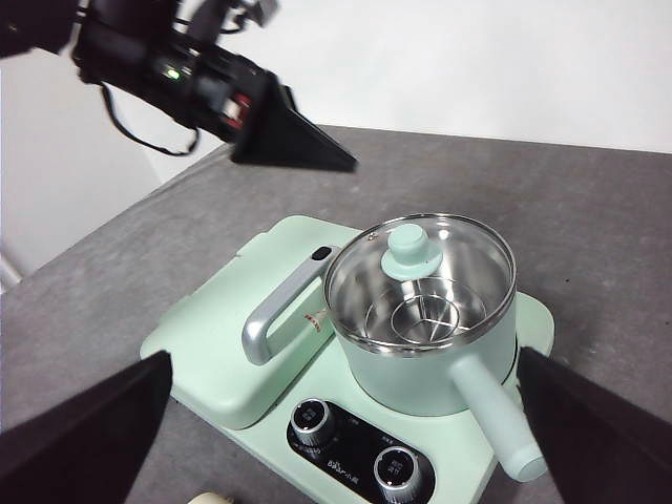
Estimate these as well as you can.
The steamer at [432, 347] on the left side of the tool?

No

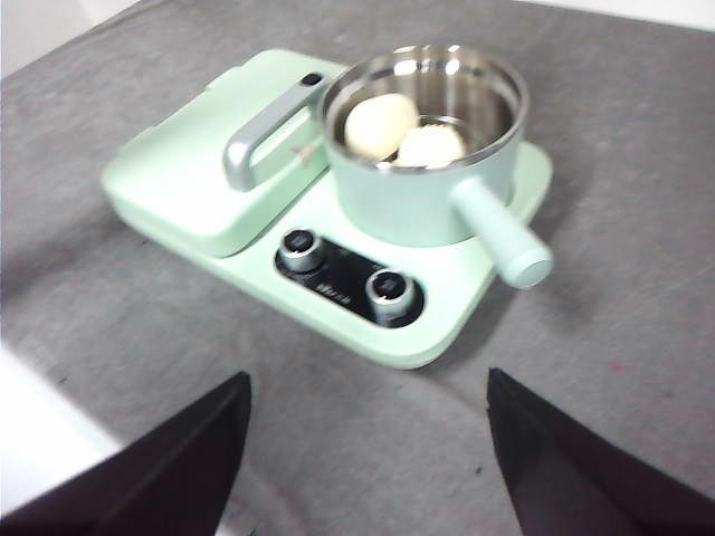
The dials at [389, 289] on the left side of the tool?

No

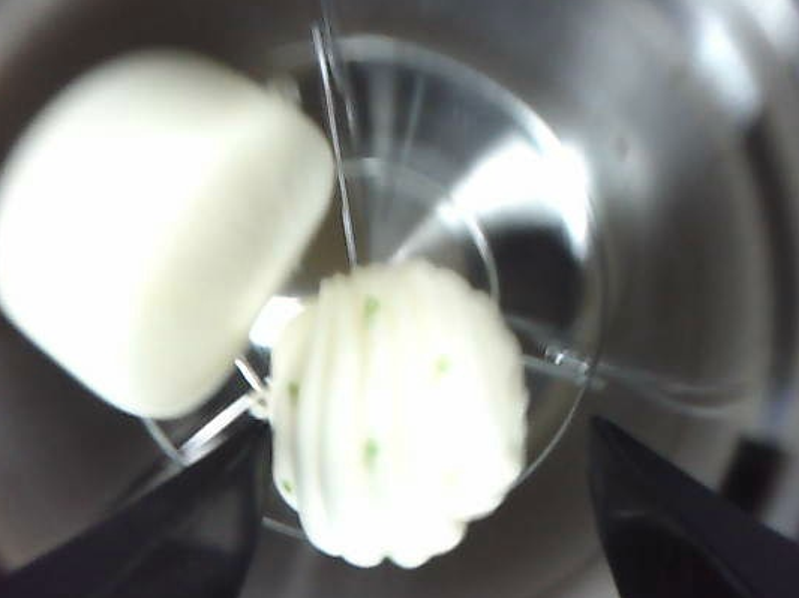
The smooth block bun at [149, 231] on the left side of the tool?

Yes

